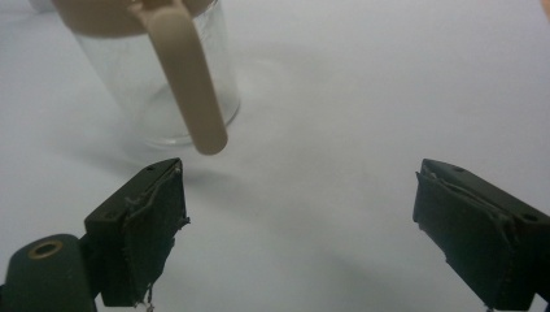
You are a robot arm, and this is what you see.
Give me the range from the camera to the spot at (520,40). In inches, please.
Roughly 9.4 inches
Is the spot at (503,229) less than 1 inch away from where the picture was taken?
No
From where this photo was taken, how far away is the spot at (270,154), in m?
Roughly 0.176 metres
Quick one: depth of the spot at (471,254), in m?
Roughly 0.070 metres
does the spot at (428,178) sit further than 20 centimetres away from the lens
No
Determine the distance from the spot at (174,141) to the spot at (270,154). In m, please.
Roughly 0.062 metres
